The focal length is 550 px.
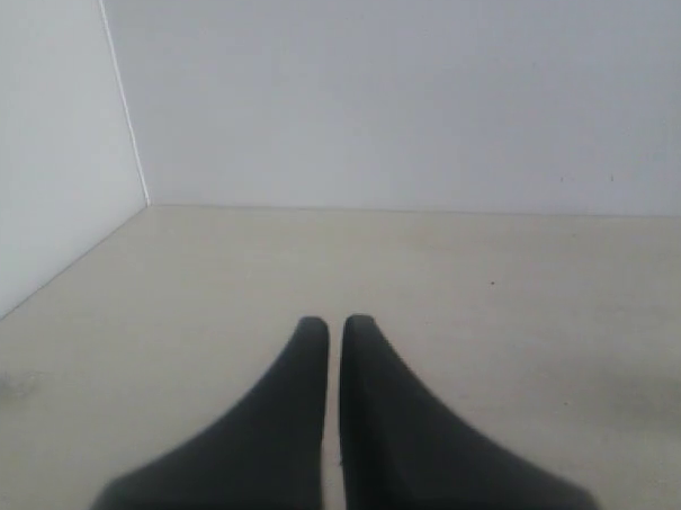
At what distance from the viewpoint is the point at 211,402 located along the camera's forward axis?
1.375 feet

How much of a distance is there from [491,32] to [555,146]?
149 mm

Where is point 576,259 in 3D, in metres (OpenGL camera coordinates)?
(0.238, -0.004, -0.561)

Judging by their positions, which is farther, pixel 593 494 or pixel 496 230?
pixel 496 230

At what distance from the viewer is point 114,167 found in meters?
0.705

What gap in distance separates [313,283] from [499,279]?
0.183m

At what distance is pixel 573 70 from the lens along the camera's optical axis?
1.901ft

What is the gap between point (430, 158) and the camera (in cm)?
66.3

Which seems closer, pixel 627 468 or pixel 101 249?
pixel 627 468

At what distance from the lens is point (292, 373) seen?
0.292ft

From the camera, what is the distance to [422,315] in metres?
0.495

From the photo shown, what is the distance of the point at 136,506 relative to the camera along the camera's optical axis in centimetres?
5.1

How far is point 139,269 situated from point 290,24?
323 millimetres

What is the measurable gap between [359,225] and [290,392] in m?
0.601

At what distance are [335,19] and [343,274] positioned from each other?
0.281m

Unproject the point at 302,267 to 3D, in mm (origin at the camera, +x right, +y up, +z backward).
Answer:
(-41, -13, -595)

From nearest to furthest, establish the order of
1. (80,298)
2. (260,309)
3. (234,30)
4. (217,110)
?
(260,309)
(80,298)
(234,30)
(217,110)

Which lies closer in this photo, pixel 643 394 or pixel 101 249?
pixel 643 394

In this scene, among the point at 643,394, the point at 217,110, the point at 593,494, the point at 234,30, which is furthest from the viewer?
the point at 217,110

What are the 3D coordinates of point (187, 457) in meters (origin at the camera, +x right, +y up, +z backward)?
(-0.017, -0.023, -0.064)

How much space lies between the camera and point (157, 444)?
0.387 meters

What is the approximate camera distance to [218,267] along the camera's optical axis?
2.006 feet

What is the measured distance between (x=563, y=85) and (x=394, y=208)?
24.0cm
